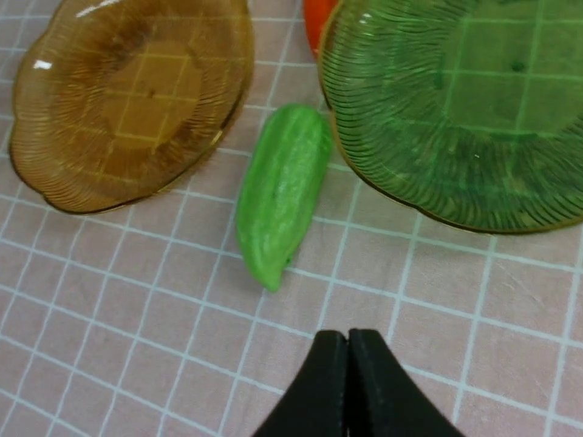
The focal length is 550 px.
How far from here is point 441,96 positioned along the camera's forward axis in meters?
0.366

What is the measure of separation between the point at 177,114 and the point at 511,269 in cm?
29.2

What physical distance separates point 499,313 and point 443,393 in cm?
5.7

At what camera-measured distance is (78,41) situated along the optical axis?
507 mm

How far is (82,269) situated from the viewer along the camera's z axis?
47.1 centimetres

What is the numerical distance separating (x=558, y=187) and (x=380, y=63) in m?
0.148

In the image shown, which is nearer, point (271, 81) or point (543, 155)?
point (543, 155)

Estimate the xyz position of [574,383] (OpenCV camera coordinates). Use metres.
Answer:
(0.150, 0.088, 0.284)

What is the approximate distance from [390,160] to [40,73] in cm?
32.9

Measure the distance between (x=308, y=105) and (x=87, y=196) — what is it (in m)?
0.197

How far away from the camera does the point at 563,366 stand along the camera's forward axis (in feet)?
0.946

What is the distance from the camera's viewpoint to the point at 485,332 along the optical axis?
0.311m

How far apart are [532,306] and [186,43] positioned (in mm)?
349

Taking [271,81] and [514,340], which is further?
[271,81]

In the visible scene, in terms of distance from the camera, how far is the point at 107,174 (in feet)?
1.564

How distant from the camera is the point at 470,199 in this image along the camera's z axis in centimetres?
32.8

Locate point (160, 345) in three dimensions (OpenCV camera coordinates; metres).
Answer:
(-0.096, 0.094, 0.413)

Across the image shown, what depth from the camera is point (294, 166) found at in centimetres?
36.0

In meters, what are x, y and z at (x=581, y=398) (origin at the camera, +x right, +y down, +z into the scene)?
(0.153, 0.095, 0.281)

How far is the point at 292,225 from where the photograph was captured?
35.8 cm
